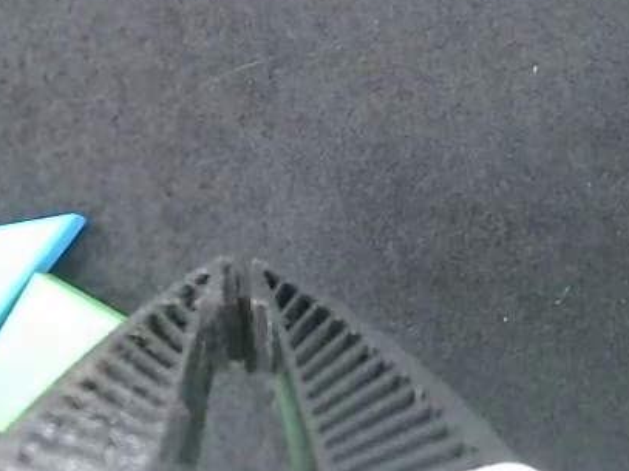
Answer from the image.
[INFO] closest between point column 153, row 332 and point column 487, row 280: point column 153, row 332
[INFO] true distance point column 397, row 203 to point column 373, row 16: 49 millimetres
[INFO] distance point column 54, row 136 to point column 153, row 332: 89 millimetres
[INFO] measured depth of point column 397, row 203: 171 millimetres
